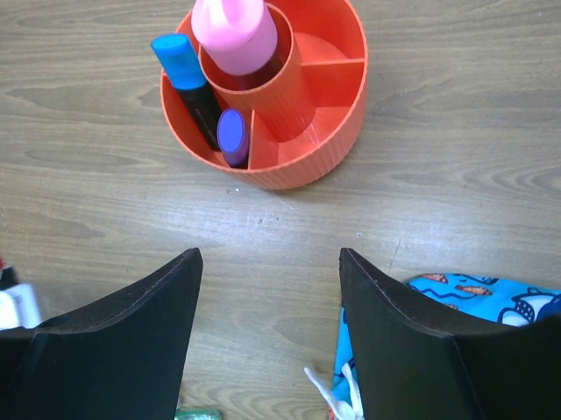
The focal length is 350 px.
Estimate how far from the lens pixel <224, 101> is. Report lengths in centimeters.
24.7 centimeters

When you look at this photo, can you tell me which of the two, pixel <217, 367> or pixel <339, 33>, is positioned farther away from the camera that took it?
Pixel <217, 367>

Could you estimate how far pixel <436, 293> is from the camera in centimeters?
25.5 centimeters

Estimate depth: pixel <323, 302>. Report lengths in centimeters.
29.8 centimeters

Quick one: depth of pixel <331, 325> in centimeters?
29.4 centimeters

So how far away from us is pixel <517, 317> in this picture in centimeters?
23.5 centimeters

